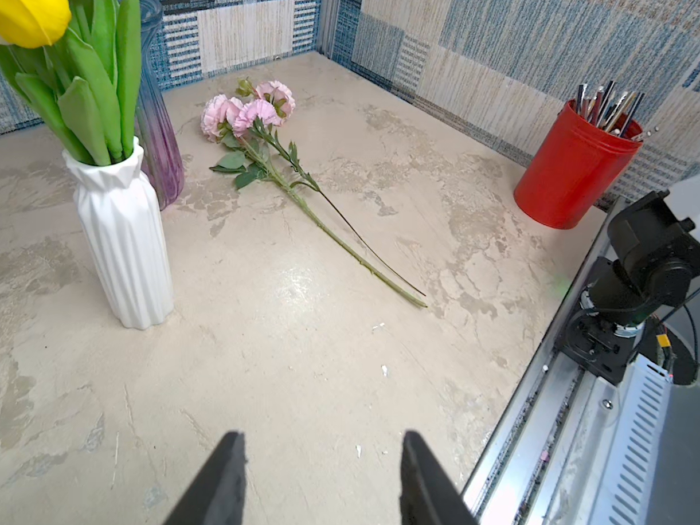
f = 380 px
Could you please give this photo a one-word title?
Flowers
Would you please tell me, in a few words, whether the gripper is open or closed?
It is open.
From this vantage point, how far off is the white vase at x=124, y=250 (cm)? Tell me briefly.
Close to 30.0 centimetres.
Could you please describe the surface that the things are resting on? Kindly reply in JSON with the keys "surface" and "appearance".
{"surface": "tabletop", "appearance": "beige with mottled, worn-looking patches"}
